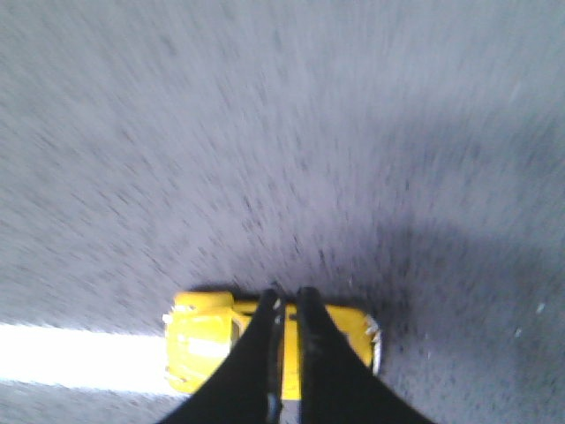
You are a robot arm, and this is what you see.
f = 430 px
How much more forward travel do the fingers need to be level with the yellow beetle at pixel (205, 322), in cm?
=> About 7.6 cm
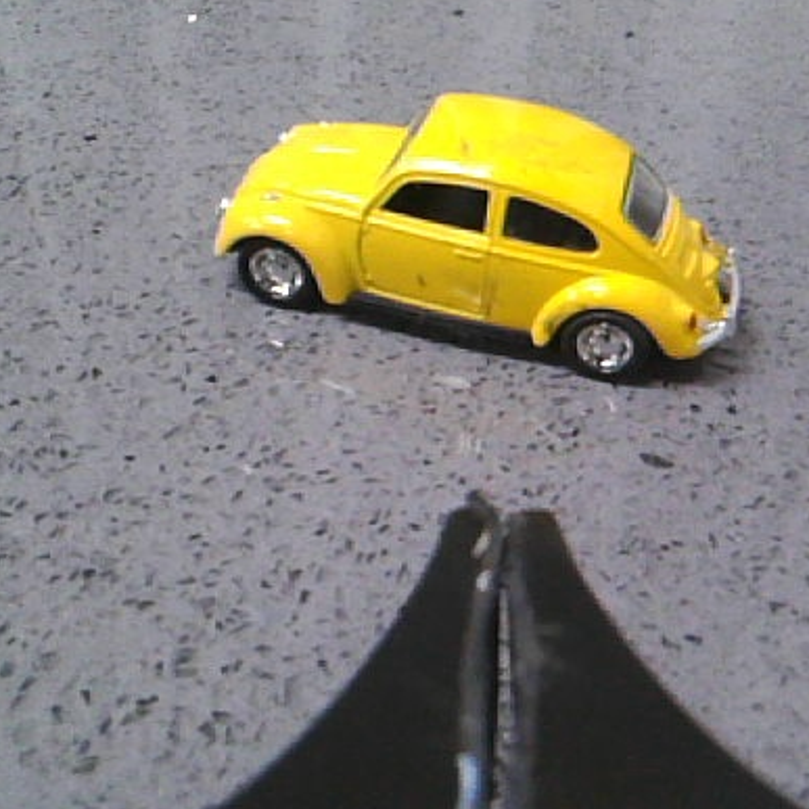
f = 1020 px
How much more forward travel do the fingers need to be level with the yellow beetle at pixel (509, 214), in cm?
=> About 9.1 cm
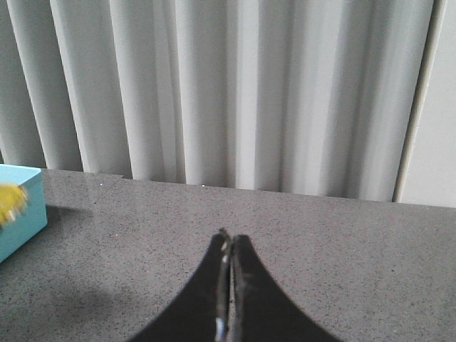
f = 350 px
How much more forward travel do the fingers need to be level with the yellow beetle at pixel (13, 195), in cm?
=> About 21.4 cm
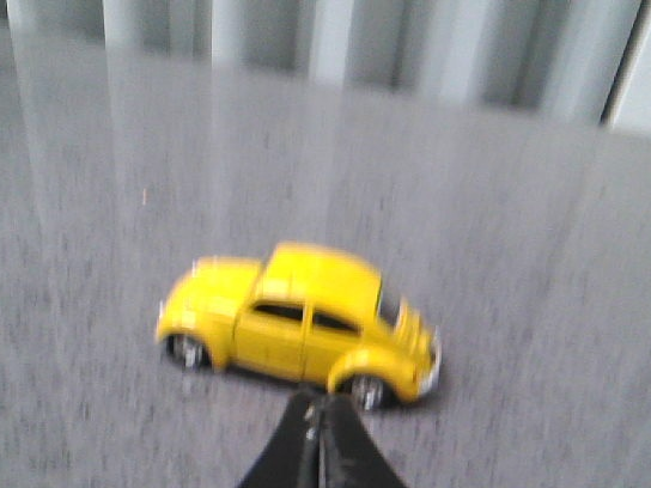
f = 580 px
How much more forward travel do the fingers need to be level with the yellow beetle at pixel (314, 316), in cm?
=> About 9.2 cm
